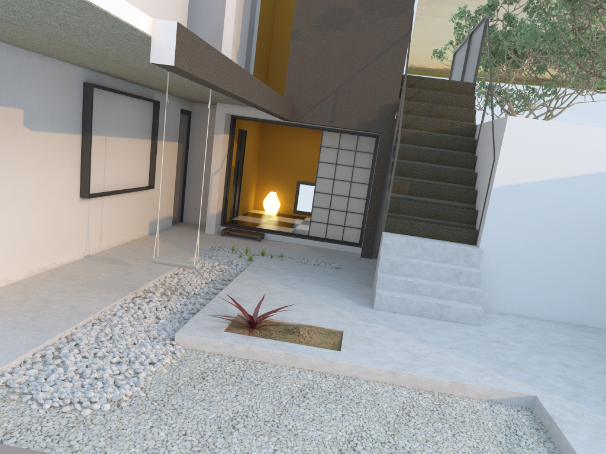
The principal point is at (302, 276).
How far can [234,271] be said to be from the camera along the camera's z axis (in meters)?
6.82

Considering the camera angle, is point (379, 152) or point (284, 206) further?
point (284, 206)

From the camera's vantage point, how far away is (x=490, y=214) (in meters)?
6.08

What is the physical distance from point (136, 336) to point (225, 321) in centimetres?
79

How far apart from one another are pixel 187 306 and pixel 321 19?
509cm

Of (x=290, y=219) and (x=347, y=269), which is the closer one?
(x=347, y=269)

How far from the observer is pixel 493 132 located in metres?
6.36

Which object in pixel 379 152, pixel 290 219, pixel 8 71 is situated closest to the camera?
pixel 8 71

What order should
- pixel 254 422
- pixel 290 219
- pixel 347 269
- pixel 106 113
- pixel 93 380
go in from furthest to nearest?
1. pixel 290 219
2. pixel 347 269
3. pixel 106 113
4. pixel 93 380
5. pixel 254 422

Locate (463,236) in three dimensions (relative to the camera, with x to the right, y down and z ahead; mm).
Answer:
(1943, -488, 6343)

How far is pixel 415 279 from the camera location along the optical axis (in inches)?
232

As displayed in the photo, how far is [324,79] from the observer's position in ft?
26.2

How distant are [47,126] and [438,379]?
14.7 feet

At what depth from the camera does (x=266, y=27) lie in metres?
10.5

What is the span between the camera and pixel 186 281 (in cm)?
605

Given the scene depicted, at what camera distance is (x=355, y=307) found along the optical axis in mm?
5672

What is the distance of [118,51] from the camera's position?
4058 mm

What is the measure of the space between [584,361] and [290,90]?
5.62m

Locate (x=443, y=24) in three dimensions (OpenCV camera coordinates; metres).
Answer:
(5.02, -9.00, 18.66)

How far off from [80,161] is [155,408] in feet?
12.5

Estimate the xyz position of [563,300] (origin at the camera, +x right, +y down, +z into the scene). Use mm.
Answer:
(3084, 288, 6195)

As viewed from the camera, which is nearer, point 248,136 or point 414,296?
point 414,296

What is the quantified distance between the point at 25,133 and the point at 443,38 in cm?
1734
